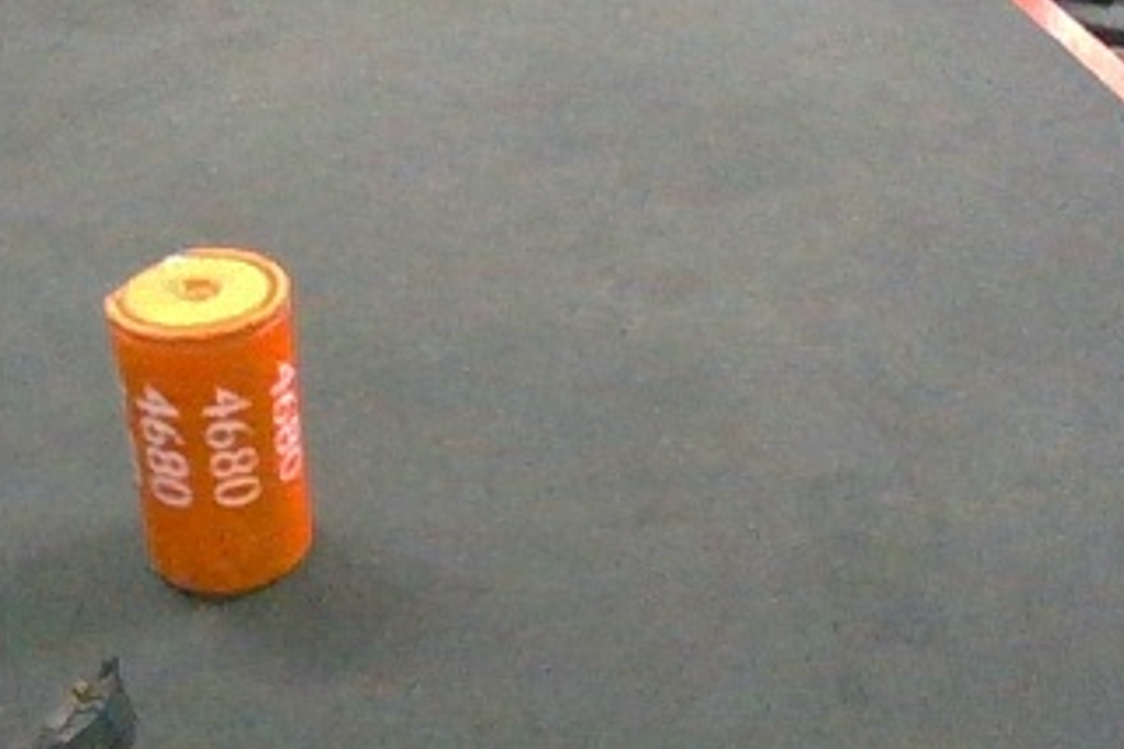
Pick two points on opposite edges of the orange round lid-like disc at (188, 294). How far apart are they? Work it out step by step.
Real size ≈ 4.2 cm
Edge pixels: (117, 294), (288, 294)
Size in pixels = 288 - 117 = 171 px
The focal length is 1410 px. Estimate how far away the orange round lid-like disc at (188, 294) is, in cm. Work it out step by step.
Depth = focal length × real size / size in pixels = 1410 × 4.2 / 171 = 34.6 cm
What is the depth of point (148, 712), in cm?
33.3
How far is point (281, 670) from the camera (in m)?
0.347
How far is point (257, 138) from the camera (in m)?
0.681
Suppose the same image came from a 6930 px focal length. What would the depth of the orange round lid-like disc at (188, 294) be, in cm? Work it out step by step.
Depth = focal length × real size / size in pixels = 6930 × 4.2 / 171 = 170.2 cm
